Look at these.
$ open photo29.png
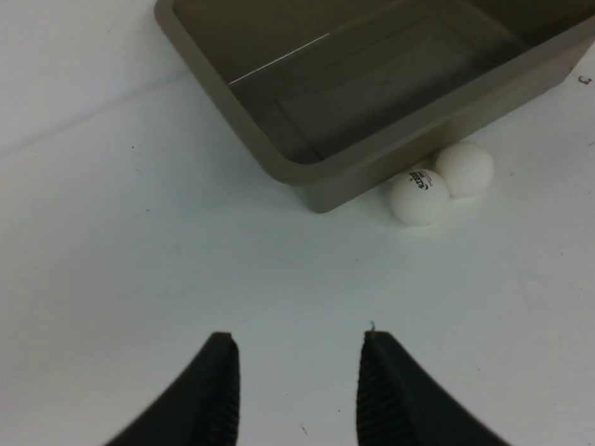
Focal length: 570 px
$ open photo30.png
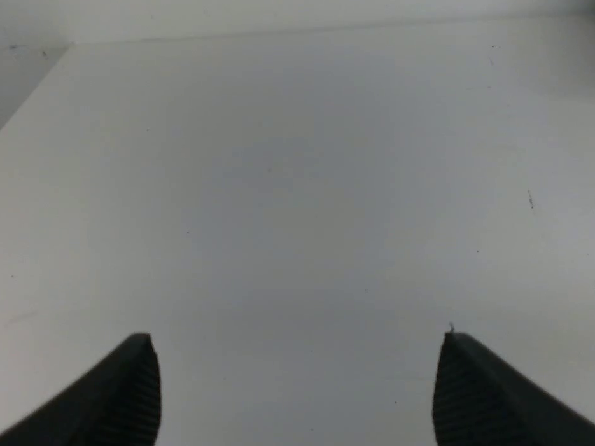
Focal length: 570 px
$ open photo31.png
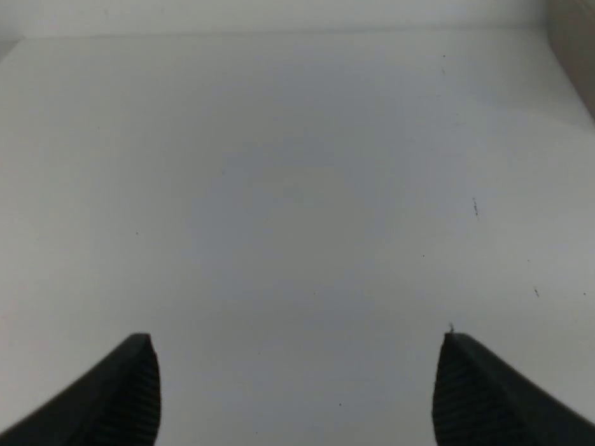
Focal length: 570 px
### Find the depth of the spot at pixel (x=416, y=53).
51.5 centimetres

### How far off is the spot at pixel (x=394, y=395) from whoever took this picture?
26.1 centimetres

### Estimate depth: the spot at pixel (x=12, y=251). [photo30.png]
35.4 centimetres

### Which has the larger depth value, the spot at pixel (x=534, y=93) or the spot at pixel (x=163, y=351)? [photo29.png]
The spot at pixel (x=534, y=93)

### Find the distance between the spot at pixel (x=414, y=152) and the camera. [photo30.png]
39.5 centimetres

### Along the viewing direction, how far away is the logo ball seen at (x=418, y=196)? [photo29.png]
38.7 centimetres

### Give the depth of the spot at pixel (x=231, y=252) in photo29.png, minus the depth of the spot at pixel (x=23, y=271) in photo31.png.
9.3 centimetres

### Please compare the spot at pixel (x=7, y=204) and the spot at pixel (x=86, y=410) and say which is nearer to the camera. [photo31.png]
The spot at pixel (x=86, y=410)

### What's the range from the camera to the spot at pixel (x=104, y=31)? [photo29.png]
45.8 centimetres

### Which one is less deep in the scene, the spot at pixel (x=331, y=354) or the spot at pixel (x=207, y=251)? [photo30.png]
The spot at pixel (x=331, y=354)

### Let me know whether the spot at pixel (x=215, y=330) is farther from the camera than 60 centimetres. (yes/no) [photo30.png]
No

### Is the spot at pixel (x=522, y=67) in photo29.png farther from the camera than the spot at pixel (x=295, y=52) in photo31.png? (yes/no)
No

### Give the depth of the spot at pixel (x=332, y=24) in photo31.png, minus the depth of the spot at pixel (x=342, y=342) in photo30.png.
27.3 centimetres

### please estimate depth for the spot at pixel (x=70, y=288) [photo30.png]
32.6 centimetres

